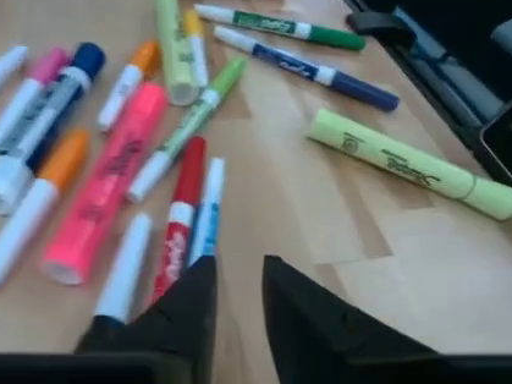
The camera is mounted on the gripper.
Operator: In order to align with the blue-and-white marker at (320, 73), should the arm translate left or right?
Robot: Right.
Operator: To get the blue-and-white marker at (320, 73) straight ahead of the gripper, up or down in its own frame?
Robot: You'd move up.
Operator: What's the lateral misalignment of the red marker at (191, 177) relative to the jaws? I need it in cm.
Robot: It comes to 1.7 cm to the left.
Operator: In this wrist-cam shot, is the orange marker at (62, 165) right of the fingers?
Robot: no
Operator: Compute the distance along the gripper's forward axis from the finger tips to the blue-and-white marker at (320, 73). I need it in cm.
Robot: Around 18.4 cm to go.
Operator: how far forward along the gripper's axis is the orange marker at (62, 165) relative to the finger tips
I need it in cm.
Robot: Around 7.8 cm to go.
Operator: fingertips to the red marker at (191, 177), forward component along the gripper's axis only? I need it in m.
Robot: Approx. 0.085 m.
